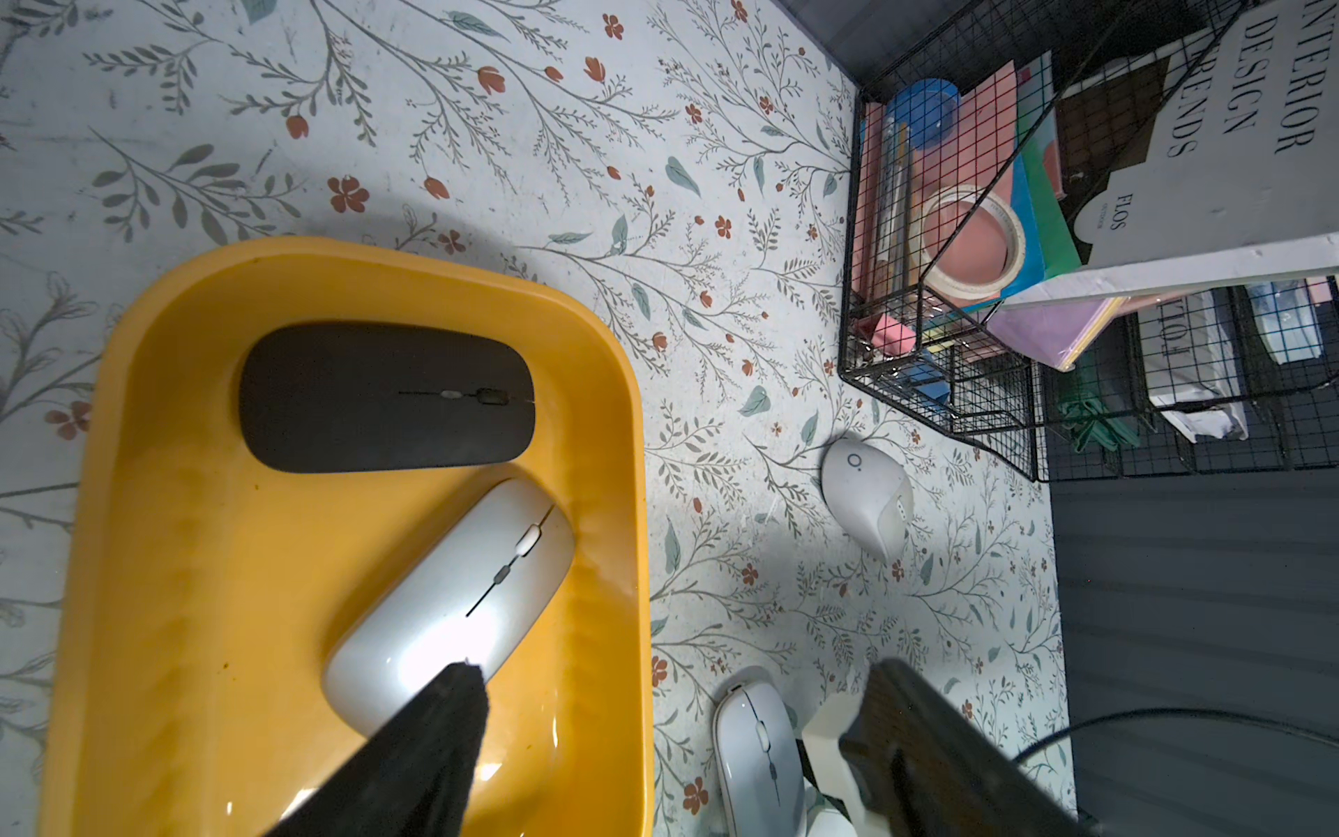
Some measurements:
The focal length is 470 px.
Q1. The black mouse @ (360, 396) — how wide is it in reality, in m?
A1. About 0.056 meters, judging by the image.

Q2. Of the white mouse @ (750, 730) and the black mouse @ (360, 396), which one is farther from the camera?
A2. The white mouse is the farther one.

